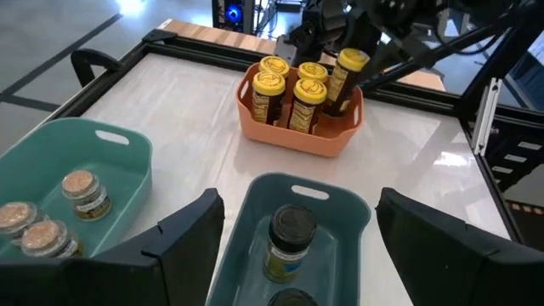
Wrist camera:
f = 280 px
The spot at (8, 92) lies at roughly 165.3 cm from the camera.
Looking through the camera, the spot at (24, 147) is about 31.8 cm away.
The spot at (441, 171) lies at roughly 49.2 cm from the camera.
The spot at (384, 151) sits 50.8 cm from the camera.
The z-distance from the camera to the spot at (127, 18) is 249.4 cm.
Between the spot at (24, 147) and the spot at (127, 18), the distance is 271.8 cm.
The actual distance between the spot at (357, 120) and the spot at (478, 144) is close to 28.6 cm.
